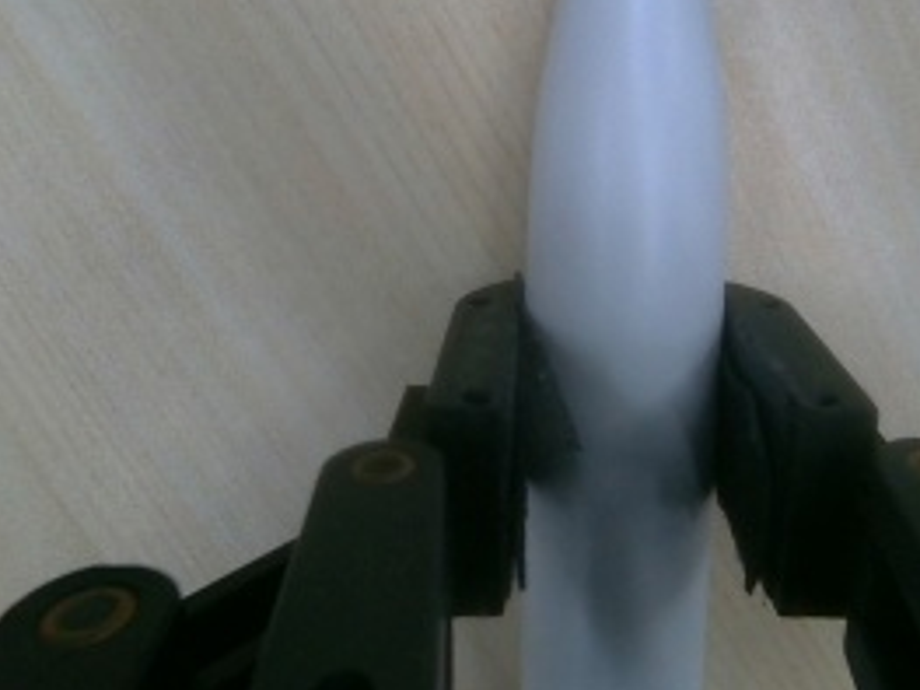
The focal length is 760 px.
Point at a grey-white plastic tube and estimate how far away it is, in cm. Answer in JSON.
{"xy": [624, 250], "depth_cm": 8.2}
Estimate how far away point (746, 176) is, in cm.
11.0
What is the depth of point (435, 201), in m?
0.11
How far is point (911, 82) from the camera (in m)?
0.11
